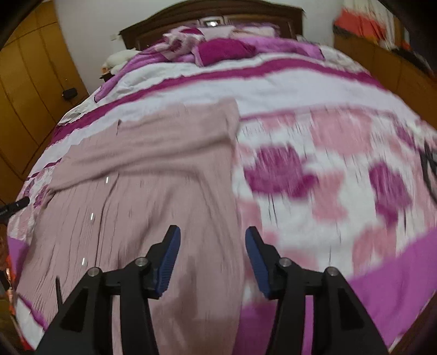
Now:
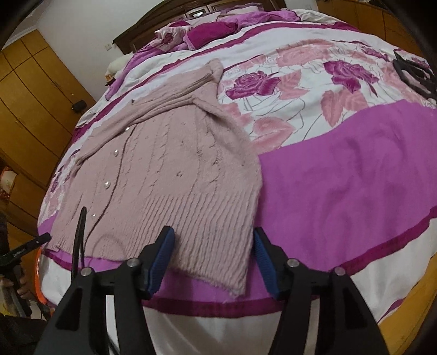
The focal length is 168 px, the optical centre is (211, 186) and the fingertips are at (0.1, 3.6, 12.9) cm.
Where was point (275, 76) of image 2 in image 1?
[313, 170]
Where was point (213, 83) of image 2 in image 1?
[228, 150]
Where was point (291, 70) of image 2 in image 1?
[332, 165]
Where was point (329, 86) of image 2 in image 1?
[370, 216]
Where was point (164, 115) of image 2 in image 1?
[155, 182]
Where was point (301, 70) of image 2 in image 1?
[345, 174]
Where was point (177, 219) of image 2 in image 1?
out of view
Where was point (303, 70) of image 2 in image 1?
[347, 174]
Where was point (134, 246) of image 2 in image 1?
out of view
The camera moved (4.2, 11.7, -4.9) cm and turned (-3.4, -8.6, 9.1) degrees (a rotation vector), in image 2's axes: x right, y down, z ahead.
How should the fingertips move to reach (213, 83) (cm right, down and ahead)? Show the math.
Same point in image 1: (228, 150)
Lens distortion: too large to triangulate
Estimated depth ≈ 25.9 cm
Right of the camera ≈ 0.5 cm
Down from the camera ≈ -18.4 cm
Offset = (right, down, depth) - fingertips = (0.5, -18.4, 25.9) - (0.1, 3.6, 12.9) = (0.4, -22.0, 13.0) cm
If I closed now, would that point be between the fingertips? no
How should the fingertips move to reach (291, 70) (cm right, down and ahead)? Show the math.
Same point in image 1: (332, 165)
Lens distortion: large, but it has little effect on this depth
Without the rotation = (332, 165) rotated by (3.4, 8.6, -9.1) degrees = (371, 127)
Parallax in x = 371 - 291 = 80 px
Pixels from centre = 371 - 211 = 160 px
Depth = (focal length * move right - pixels from centre * move ahead) / parallax = (168 * 4.2 - 160 * (-4.9)) / 80 = (705.6 - (-784)) / 80 = 1489.6 / 80 = 18.6 cm
Right of the camera ≈ 12.2 cm
Down from the camera ≈ -17.5 cm
Offset = (right, down, depth) - fingertips = (12.2, -17.5, 18.6) - (0.1, 3.6, 12.9) = (12.1, -21.1, 5.7) cm
If I closed now, would that point be between the fingertips? no
